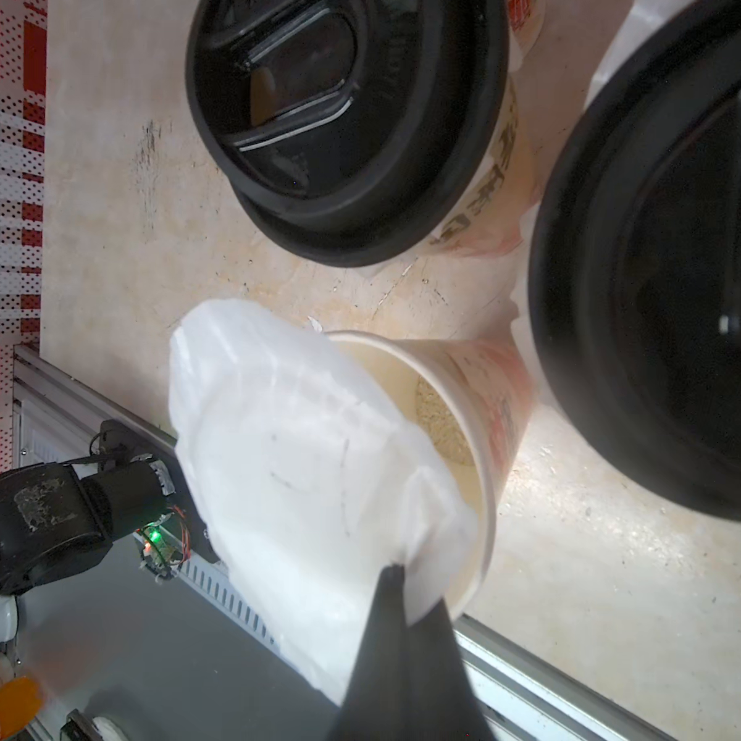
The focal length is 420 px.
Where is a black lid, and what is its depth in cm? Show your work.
Location: (347, 96)
Edge pixels: (200, 133), (490, 133)
Size in pixels = 490 - 200 = 290 px
Real size ≈ 7.5 cm
Distance = focal length × real size / size in pixels = 420 × 7.5 / 290 = 10.9 cm
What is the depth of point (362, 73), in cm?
9.7
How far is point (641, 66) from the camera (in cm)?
7.3
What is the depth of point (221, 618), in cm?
42.5
